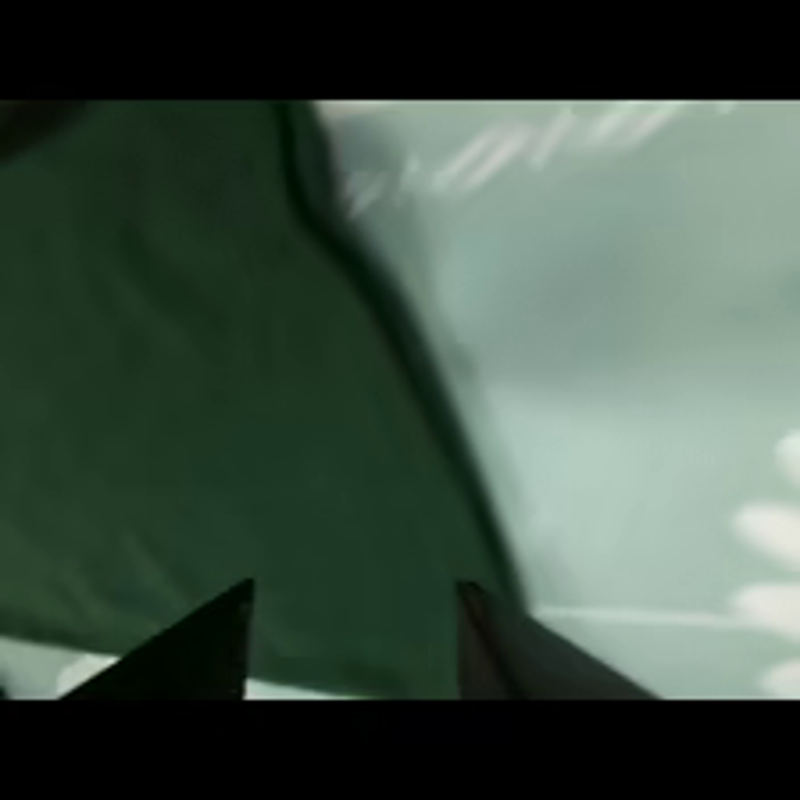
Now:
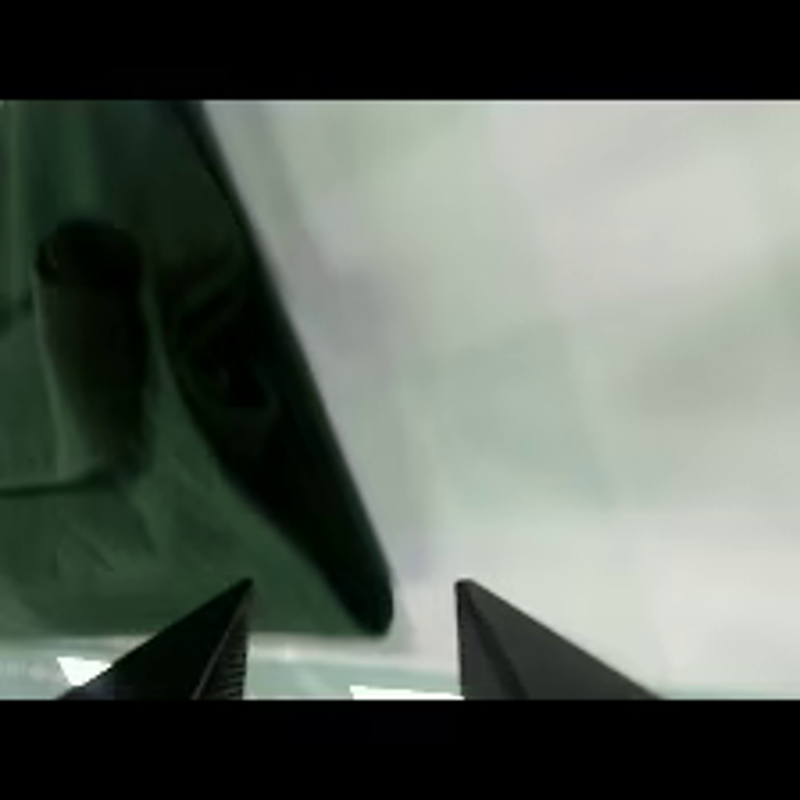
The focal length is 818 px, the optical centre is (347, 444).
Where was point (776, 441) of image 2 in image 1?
out of view
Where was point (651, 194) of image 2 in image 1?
out of view
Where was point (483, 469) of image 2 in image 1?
out of view
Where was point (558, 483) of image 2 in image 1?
out of view
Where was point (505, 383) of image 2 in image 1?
out of view
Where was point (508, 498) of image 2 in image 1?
out of view
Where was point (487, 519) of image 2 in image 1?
out of view
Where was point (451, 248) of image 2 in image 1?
out of view
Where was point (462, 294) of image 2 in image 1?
out of view
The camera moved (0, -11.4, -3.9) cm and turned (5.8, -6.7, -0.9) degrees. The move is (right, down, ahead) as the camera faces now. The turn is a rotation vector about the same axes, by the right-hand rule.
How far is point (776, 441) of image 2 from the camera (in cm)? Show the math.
In image 1: out of view, so can't triangulate
Depth ≈ 14.9 cm
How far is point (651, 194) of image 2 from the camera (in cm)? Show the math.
In image 1: out of view, so can't triangulate
Depth ≈ 14.8 cm
